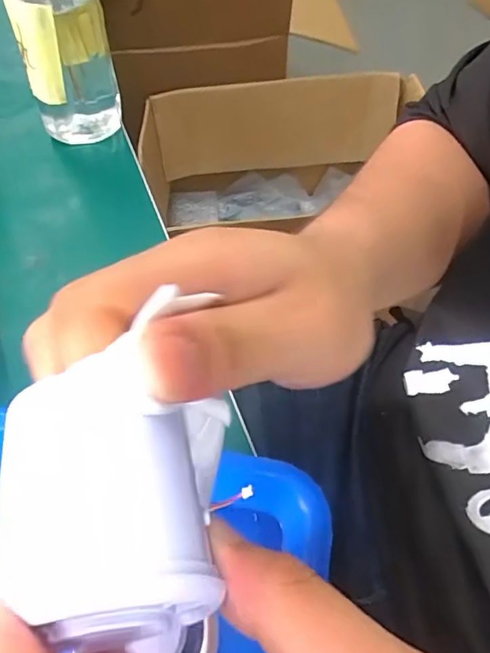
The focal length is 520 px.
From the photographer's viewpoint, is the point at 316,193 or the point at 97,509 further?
the point at 316,193

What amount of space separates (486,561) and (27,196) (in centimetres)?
38.5

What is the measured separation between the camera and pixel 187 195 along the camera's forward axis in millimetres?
1152

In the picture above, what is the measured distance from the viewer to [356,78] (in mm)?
990

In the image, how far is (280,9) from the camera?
1023 millimetres

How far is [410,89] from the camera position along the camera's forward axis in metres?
1.018

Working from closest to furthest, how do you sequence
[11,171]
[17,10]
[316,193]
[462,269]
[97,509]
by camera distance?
[97,509] → [462,269] → [17,10] → [11,171] → [316,193]

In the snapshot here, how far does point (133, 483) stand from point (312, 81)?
99.4cm

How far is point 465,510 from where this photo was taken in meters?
0.287

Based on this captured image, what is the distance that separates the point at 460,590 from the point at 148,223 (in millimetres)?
339

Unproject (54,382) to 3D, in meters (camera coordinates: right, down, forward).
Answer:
(-0.049, 0.014, 0.133)

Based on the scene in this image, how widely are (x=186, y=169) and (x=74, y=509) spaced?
1.002 meters

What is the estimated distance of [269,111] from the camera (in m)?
1.000

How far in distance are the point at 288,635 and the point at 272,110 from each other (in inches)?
39.43

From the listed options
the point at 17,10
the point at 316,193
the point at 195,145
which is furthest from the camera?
the point at 316,193

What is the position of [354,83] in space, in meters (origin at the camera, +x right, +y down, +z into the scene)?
(0.208, -0.465, 0.992)

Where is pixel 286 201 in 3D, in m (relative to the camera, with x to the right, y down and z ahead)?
(0.095, -0.295, 1.220)

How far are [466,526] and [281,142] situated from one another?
0.904 metres

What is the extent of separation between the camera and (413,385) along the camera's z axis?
331 mm

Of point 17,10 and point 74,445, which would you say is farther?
point 17,10

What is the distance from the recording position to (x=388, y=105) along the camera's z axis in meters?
1.037

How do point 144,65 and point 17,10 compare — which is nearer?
point 17,10

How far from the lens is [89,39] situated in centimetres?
38.9
